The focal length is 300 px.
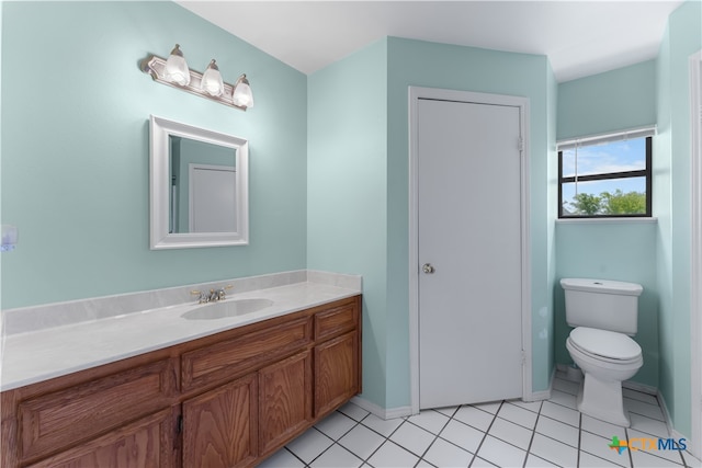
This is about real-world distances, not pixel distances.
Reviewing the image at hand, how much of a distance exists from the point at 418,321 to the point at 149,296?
5.15 ft

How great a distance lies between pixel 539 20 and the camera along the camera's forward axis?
1.77 meters

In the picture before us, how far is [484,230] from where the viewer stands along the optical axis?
204cm

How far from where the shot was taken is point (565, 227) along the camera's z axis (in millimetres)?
2496

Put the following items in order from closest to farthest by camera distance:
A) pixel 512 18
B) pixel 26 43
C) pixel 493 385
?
1. pixel 26 43
2. pixel 512 18
3. pixel 493 385

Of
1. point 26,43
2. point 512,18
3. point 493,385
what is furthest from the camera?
point 493,385

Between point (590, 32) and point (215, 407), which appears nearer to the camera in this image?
point (215, 407)

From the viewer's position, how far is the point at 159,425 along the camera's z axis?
110cm

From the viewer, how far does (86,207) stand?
1.32 metres

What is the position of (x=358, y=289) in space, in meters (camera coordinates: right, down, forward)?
(0.05, 0.38, 2.04)

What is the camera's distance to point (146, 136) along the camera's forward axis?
151 centimetres

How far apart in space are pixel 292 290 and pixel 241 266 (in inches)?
14.5

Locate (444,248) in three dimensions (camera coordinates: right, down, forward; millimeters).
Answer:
(635, 96, 2002)

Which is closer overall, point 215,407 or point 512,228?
point 215,407

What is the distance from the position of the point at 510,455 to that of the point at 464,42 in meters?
2.50

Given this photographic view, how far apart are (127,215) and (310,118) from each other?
1.45m

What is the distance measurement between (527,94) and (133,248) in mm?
2646

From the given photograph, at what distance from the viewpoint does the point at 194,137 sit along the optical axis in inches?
66.6

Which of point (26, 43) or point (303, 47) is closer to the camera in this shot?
point (26, 43)

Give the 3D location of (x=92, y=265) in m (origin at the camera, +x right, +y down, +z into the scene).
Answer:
(-1.17, 0.14, 1.34)

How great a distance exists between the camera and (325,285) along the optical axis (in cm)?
221

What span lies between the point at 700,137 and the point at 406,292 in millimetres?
1763

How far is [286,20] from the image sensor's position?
5.81ft
